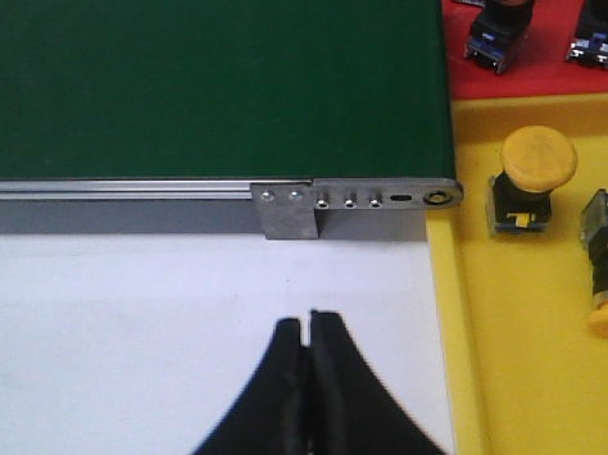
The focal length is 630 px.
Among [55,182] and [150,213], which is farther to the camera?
[150,213]

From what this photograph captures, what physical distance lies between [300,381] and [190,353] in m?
0.300

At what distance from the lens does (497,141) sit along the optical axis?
420 mm

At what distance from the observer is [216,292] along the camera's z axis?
0.392 m

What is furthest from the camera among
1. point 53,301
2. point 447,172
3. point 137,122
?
point 53,301

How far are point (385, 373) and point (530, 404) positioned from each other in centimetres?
7.8

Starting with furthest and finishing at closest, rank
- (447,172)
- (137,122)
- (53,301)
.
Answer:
1. (53,301)
2. (137,122)
3. (447,172)

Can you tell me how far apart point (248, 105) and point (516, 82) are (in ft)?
0.573

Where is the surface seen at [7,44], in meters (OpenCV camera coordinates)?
(-0.188, -0.116, 0.397)

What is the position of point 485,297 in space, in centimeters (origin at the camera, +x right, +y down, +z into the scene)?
(10.7, 4.1, 37.5)

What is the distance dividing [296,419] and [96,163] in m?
0.302

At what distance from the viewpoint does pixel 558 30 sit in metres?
0.455

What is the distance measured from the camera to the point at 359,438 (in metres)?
0.075

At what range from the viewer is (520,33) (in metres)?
0.415

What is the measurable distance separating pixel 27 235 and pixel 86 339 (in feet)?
0.287

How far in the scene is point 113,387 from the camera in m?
0.372

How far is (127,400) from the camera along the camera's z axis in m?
0.368

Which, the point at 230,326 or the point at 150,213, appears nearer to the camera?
the point at 230,326

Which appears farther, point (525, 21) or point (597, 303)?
point (525, 21)

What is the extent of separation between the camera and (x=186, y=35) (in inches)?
15.35

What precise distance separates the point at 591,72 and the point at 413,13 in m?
0.142

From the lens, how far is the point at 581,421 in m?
0.342

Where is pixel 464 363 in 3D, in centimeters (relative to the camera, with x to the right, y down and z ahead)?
(8.4, 7.1, 33.6)
